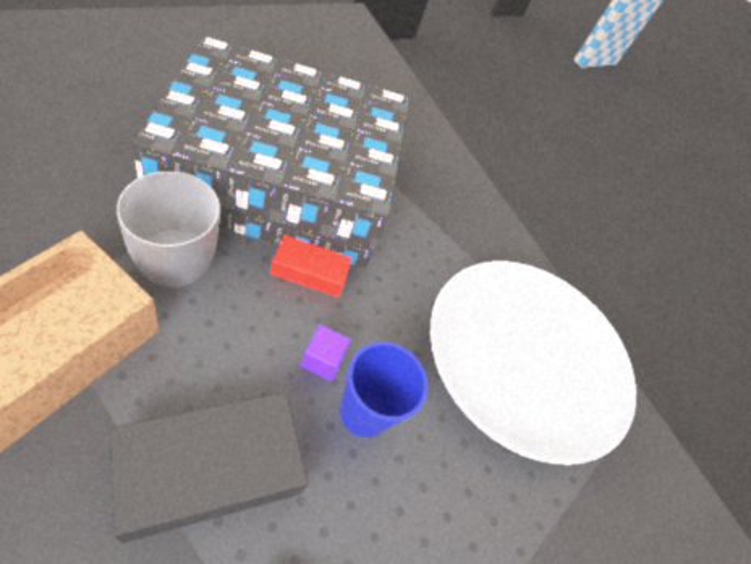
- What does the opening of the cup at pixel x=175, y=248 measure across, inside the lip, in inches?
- 3.3 inches
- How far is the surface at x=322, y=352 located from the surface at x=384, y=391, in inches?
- 2.7 inches
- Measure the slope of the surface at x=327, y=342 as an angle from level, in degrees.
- 0 deg
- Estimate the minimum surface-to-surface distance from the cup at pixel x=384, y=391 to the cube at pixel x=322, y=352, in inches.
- 0.6 inches
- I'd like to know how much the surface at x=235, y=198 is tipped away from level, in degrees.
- 90 deg
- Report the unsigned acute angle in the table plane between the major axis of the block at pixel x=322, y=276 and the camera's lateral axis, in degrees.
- 13 deg
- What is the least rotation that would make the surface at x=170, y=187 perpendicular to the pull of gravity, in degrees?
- 89 deg
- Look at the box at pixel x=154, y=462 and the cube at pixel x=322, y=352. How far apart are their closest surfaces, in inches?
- 1.7 inches
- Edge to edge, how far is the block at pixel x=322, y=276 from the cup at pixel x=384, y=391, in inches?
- 3.8 inches
